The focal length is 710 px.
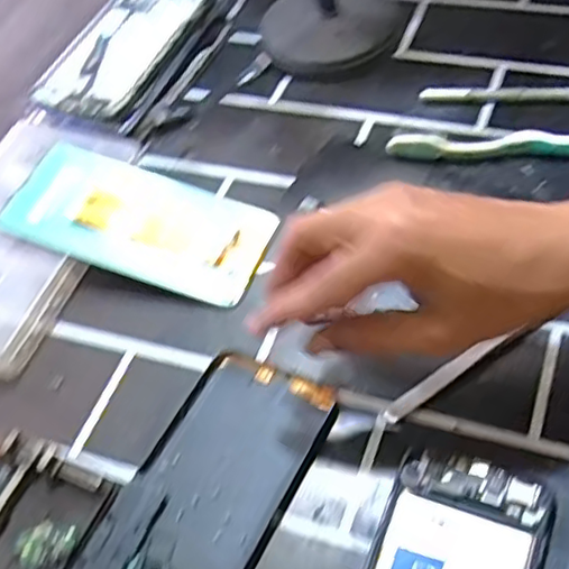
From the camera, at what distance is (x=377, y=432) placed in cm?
35.6

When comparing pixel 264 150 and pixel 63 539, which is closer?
pixel 63 539

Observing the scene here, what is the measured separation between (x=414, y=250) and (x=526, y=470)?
0.13m

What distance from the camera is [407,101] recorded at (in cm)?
49.8

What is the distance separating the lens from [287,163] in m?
0.48

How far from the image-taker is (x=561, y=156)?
44.1 centimetres

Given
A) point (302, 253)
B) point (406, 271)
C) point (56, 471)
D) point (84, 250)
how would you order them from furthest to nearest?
point (84, 250) → point (56, 471) → point (302, 253) → point (406, 271)

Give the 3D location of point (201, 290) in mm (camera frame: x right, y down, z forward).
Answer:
(-47, 4, 427)

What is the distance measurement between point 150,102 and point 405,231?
302 mm

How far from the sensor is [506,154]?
0.44 metres

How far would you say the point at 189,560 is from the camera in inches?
13.08

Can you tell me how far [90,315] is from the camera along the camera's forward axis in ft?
1.45

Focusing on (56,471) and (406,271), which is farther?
(56,471)

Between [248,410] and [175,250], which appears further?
[175,250]

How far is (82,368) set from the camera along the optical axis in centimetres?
41.8

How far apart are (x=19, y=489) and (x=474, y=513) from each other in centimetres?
22.1

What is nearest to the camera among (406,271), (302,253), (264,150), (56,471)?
(406,271)

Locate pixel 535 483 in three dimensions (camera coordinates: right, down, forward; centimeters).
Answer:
(11.7, 9.2, 31.7)

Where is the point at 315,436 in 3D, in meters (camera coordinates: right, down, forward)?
(0.017, 0.078, 0.361)

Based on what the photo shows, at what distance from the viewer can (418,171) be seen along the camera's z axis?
463 mm

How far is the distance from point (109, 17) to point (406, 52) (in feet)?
0.74

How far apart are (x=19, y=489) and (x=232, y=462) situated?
10.5cm

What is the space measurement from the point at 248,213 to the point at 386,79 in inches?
6.20
